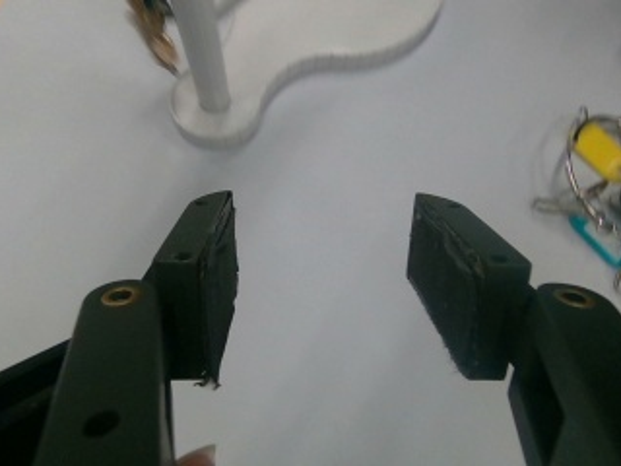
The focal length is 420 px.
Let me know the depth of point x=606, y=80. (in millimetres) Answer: Close to 315 mm.
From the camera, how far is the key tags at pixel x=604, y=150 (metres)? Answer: 0.290 m from the camera.
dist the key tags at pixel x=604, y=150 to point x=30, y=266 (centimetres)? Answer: Approximately 37.6 cm.
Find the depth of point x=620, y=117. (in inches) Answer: It's about 11.6 in away.
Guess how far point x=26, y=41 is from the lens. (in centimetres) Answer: Point x=26, y=41 sits about 28.1 cm away.
